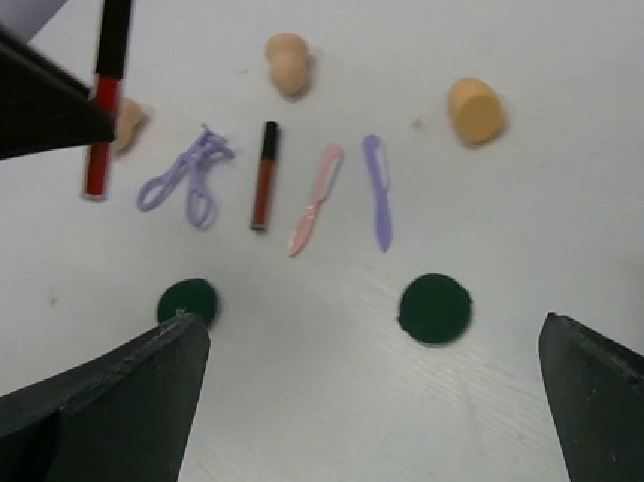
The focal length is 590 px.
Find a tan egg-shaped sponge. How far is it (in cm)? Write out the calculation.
Location: (475, 115)
Edges: (463, 79), (486, 141)
Apparent size = √((486 - 463)² + (141 - 79)²) = 66 px
Physical size ≈ 5.1 cm
Distance = focal length · physical size / apparent size = 590 · 5.1 / 66 = 45.6 cm
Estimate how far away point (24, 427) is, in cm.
7.6
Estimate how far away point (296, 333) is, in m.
0.448
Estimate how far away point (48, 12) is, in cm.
71.6
